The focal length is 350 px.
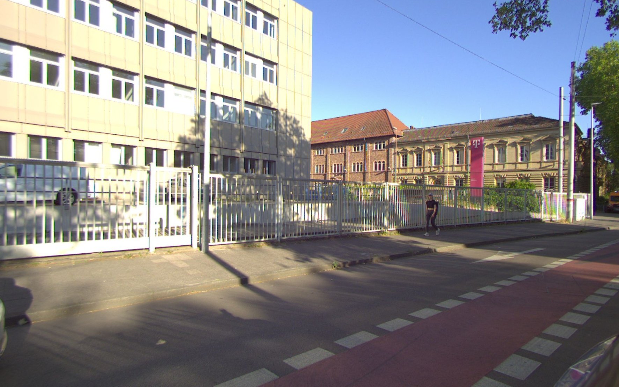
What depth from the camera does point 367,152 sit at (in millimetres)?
61938

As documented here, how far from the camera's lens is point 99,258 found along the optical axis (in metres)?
7.23

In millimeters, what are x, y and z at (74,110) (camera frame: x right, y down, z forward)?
(-15716, -5348, 22855)

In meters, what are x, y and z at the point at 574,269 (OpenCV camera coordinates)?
(5.78, 1.59, 7.64)

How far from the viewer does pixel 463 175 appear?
51.0 m

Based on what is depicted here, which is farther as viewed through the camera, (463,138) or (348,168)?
(348,168)

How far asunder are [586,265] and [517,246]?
11.3 feet

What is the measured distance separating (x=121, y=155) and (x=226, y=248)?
67.1 ft

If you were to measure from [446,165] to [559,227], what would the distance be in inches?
1419

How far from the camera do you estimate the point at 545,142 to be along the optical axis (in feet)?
145

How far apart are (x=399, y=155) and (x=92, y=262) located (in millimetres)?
55214

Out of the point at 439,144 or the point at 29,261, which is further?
the point at 439,144

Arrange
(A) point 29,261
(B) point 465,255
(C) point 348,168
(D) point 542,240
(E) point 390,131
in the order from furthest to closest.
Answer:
(C) point 348,168, (E) point 390,131, (D) point 542,240, (B) point 465,255, (A) point 29,261

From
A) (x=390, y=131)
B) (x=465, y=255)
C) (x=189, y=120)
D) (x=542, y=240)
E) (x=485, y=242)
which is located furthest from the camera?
(x=390, y=131)

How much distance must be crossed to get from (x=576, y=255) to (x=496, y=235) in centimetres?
427

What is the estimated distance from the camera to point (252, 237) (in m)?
10.4

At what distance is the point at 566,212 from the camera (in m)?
24.7

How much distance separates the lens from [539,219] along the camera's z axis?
21753 millimetres

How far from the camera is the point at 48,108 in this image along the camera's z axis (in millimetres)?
21823

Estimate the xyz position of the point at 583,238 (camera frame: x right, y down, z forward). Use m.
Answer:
(11.08, 1.76, 14.22)

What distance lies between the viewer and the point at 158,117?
1065 inches

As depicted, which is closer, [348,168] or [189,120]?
[189,120]

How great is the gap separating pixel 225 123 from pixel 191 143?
13.3ft
